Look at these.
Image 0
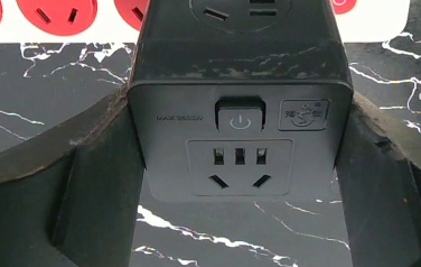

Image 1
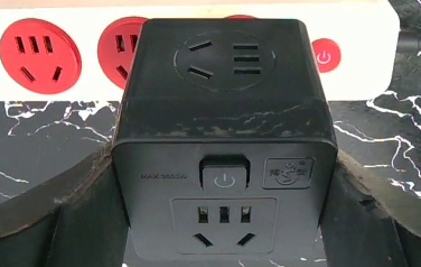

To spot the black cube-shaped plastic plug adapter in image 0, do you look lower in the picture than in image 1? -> No
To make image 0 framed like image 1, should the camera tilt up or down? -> Up
